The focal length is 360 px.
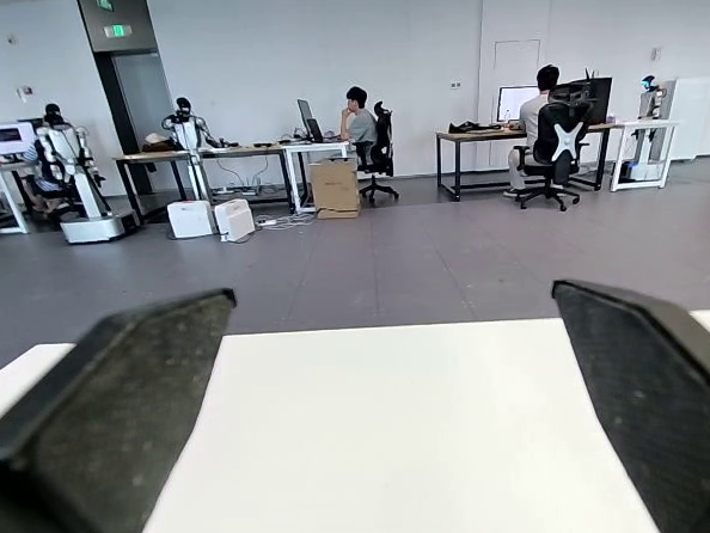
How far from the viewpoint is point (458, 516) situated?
245mm

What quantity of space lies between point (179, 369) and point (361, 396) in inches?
12.18

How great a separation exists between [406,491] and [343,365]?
0.525 feet

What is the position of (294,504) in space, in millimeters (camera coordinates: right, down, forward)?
(-45, 178, 266)

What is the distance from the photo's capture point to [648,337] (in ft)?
0.201

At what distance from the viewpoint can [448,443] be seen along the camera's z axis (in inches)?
11.84

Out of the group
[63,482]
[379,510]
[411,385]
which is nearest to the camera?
[63,482]

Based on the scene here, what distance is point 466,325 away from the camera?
45.0 centimetres

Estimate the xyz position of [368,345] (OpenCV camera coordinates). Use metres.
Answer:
(0.017, 0.096, 0.430)

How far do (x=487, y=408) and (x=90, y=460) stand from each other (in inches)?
13.48

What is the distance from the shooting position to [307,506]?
10.40 inches

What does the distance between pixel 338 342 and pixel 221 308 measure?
0.363m

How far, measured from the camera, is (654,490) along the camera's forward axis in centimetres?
6.0

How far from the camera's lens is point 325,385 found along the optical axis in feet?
1.240

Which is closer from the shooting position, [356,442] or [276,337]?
[356,442]

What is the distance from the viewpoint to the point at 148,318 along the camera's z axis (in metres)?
0.067

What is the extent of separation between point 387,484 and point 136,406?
0.861ft

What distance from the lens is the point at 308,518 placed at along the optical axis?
0.842 ft

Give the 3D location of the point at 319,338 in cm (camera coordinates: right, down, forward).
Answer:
(-4.4, 9.2, 45.6)

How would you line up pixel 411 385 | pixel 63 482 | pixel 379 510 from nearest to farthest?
pixel 63 482
pixel 379 510
pixel 411 385

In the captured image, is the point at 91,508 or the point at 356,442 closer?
the point at 91,508

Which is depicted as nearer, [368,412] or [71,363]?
[71,363]
